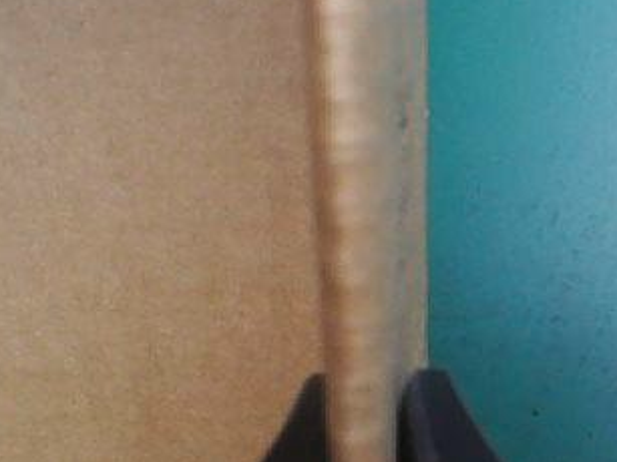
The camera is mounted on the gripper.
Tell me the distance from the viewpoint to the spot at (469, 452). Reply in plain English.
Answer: Its depth is about 0.099 m.
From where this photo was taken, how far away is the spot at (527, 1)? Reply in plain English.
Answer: Looks like 0.392 m.
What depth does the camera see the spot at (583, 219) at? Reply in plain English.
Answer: The spot at (583, 219) sits about 0.356 m away.
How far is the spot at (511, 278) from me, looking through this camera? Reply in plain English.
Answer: The camera is 0.361 m from the spot at (511, 278).
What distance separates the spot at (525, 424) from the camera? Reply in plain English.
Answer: Somewhere near 0.344 m.
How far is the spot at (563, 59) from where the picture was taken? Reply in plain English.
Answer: The depth is 0.378 m.
